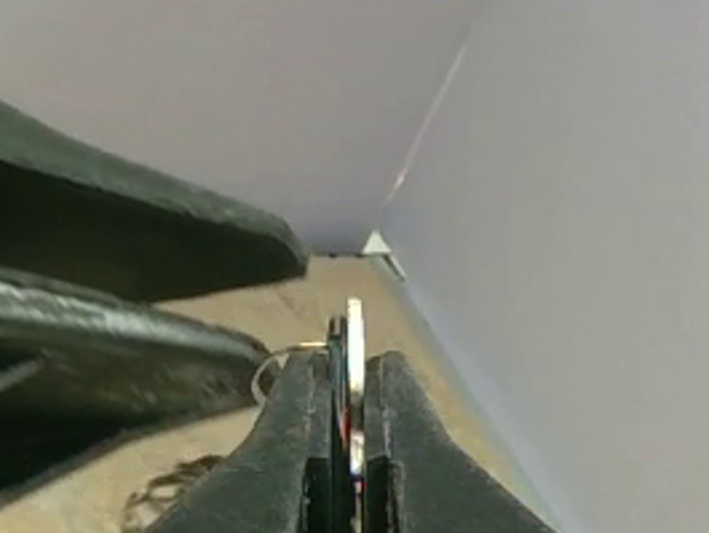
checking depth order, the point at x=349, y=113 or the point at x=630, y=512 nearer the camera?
the point at x=630, y=512
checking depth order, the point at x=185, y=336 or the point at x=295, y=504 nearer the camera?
the point at x=295, y=504
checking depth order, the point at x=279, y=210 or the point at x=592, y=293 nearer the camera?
the point at x=592, y=293
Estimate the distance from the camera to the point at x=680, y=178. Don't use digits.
seventy-four centimetres
